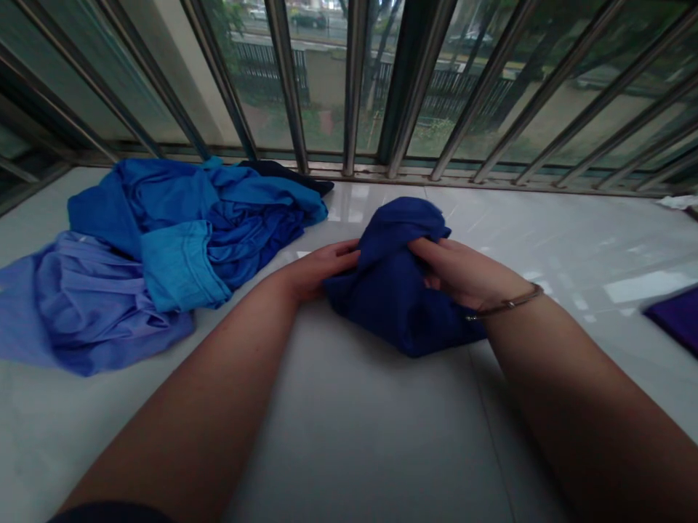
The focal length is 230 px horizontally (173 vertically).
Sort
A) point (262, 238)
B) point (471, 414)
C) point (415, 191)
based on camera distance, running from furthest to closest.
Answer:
point (415, 191)
point (262, 238)
point (471, 414)

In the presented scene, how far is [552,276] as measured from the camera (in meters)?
0.852

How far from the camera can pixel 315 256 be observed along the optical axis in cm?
29.4

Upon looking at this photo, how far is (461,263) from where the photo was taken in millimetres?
218

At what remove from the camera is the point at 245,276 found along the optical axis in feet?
1.083

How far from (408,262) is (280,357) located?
0.205 meters

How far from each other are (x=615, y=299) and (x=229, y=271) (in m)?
1.156

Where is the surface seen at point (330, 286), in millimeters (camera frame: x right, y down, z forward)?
(-21, 39, 273)

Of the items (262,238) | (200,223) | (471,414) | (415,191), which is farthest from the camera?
(415,191)

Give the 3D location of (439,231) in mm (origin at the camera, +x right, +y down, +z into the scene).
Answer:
(108, -48, 265)

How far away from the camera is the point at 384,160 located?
51.3 cm

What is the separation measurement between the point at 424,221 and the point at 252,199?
0.826 feet

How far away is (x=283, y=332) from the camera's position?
0.887 feet

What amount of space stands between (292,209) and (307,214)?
0.094 ft

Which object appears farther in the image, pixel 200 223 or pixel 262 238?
pixel 262 238

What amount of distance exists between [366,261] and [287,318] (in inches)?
5.27

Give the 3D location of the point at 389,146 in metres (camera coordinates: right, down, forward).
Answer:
(0.090, -0.339, 0.487)

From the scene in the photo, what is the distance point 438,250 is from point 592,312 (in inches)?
36.92

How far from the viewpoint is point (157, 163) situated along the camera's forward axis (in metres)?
0.344

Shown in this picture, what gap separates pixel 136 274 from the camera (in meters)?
0.309

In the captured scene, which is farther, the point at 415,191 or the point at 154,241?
the point at 415,191

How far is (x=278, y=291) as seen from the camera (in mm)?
263
